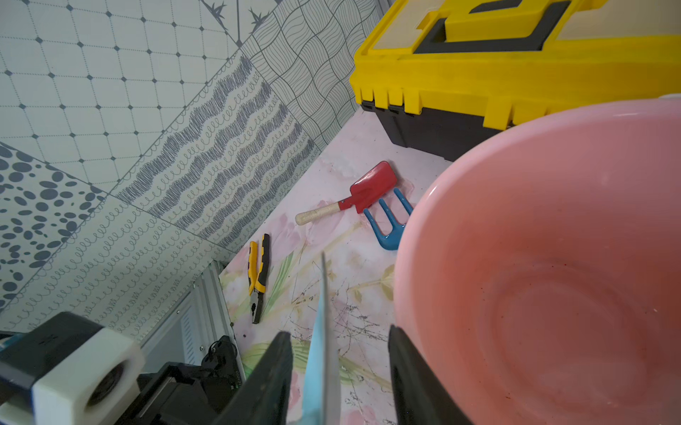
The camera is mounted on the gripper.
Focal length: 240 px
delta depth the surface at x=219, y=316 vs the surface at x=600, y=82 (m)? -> 0.344 meters.
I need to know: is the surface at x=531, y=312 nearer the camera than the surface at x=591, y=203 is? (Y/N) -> N.
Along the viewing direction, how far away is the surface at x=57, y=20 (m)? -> 0.327 meters.
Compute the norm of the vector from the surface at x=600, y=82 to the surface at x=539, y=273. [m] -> 0.178 meters.
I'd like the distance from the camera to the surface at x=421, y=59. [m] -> 0.267 meters.
